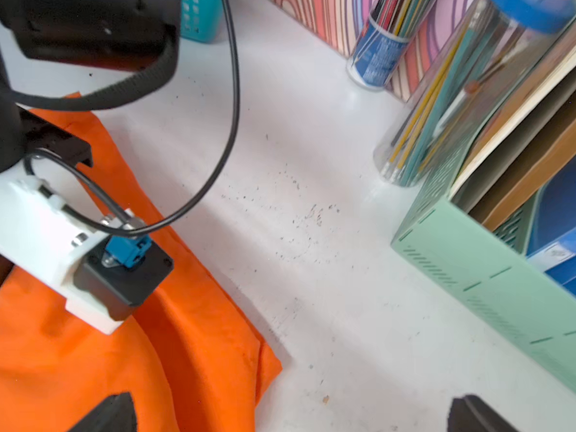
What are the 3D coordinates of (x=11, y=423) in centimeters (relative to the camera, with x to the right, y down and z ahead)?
(-15.1, 10.7, 18.2)

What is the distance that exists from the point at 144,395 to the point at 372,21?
0.459 m

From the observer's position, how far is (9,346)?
7.93 inches

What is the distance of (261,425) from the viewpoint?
0.802 ft

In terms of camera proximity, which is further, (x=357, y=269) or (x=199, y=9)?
(x=199, y=9)

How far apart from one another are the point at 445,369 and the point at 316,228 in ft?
0.584

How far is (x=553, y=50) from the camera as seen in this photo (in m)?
0.226

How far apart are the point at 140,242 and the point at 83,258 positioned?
0.075ft

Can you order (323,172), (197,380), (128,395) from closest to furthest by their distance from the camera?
(128,395), (197,380), (323,172)

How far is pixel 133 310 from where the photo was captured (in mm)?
148

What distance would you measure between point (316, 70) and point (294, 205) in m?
0.219

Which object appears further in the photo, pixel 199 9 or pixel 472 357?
pixel 199 9

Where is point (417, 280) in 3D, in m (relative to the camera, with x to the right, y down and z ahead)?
(0.139, 0.065, 0.339)

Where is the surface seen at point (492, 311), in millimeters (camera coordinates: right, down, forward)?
(210, 92, 321)

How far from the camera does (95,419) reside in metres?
0.078

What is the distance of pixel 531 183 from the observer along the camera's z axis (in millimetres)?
252

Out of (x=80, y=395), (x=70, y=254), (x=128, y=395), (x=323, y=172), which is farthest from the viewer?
(x=323, y=172)

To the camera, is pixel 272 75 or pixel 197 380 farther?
pixel 272 75

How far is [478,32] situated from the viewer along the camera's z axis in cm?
26.6

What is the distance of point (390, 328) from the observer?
306 mm

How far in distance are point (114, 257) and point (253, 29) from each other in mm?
417

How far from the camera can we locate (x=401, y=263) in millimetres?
345

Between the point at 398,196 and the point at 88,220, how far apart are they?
1.072ft
